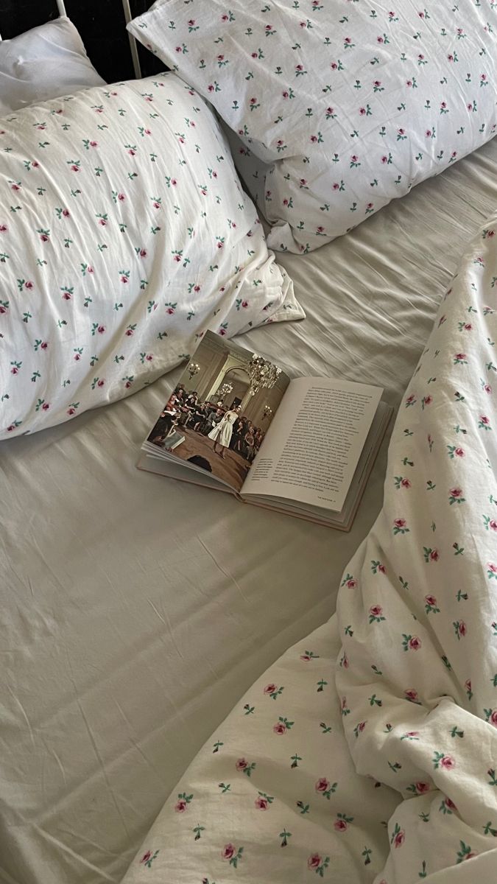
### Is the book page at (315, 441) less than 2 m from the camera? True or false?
True

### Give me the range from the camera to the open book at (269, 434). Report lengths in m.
1.55 m

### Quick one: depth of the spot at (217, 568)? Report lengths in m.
1.42 m

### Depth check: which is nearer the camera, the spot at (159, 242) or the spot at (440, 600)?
The spot at (440, 600)

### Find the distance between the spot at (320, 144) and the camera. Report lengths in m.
1.71 m

